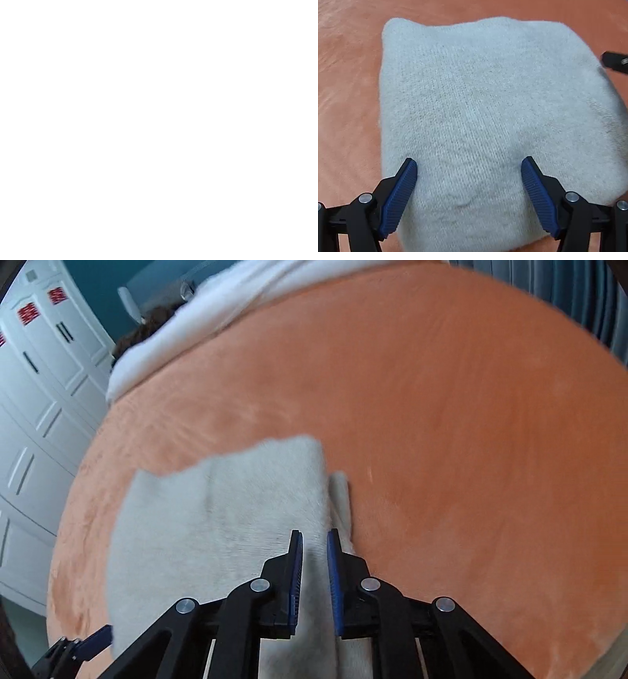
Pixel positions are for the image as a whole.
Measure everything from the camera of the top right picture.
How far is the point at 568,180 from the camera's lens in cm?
13.2

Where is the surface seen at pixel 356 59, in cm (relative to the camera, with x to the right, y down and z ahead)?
(-18.7, -10.3, 24.6)

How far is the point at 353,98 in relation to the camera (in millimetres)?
215

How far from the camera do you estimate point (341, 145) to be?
18.5 centimetres

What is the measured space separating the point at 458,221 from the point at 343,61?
0.294 metres

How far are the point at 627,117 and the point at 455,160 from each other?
0.194 meters

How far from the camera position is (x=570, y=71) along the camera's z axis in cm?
18.2

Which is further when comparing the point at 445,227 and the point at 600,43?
the point at 600,43

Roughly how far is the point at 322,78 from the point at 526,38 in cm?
30.9

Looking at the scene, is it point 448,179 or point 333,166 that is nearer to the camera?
point 448,179

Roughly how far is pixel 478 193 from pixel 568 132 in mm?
92

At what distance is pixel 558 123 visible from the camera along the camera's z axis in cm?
15.0

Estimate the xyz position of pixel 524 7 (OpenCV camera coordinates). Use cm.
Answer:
(11.1, -24.7, 33.3)

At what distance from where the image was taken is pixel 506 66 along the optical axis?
170 mm

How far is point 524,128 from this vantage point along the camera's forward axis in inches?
5.60

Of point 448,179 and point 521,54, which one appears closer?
point 448,179

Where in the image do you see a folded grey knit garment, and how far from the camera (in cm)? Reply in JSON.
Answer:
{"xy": [484, 110], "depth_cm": 14.5}

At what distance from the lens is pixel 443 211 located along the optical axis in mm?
112
